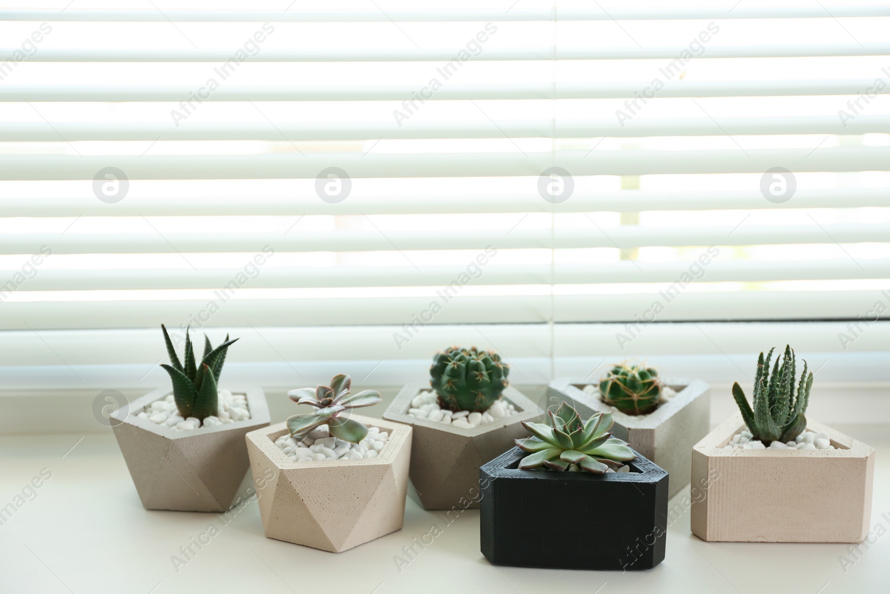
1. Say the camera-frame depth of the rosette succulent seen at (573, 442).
711 millimetres.
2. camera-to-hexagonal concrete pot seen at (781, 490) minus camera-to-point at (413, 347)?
-193 millimetres.
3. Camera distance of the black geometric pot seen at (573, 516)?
688 millimetres.
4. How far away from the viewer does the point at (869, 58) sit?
894 millimetres.
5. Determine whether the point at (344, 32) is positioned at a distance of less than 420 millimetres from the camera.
No.
